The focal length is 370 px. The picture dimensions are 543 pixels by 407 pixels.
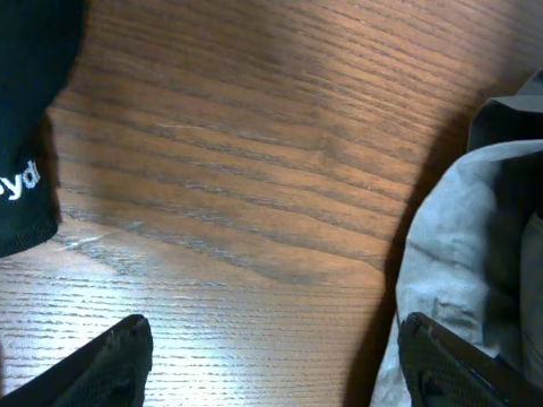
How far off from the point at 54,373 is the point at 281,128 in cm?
14.1

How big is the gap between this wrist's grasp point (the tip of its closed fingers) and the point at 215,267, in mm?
88

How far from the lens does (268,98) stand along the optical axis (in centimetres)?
17.7

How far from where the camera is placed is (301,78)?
0.18 m

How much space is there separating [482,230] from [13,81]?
0.761ft

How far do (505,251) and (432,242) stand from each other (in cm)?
4.7

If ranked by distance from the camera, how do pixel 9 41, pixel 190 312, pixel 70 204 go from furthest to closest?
pixel 190 312 → pixel 70 204 → pixel 9 41

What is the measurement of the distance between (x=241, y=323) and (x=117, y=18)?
0.15 m

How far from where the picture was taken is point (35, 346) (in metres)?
0.16

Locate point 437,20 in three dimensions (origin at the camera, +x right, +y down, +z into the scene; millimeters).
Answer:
(93, -103, 204)

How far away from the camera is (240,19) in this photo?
6.63 inches

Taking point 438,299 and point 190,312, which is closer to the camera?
point 190,312

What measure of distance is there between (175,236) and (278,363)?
89 millimetres

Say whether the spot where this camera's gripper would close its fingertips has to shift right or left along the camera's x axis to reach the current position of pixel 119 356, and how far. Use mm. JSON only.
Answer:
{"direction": "left", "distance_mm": 34}

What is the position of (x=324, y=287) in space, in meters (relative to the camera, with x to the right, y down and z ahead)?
(0.029, 0.046, 0.200)

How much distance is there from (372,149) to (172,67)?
110 millimetres

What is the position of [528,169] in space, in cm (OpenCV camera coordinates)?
(14.3, -1.9, 20.0)

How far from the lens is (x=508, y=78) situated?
0.743 feet

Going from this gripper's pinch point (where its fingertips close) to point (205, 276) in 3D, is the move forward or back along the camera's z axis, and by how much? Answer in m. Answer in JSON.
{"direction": "forward", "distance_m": 0.082}

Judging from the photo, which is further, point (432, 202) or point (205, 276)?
point (432, 202)

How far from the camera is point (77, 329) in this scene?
0.16 m

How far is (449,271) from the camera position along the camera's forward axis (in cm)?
20.5

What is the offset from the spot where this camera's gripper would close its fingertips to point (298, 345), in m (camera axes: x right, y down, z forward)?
(0.014, 0.043, 0.104)

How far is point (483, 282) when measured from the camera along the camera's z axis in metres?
0.21

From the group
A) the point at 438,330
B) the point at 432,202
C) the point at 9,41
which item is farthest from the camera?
the point at 432,202

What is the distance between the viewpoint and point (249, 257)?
7.23 inches

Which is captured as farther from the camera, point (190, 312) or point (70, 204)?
point (190, 312)
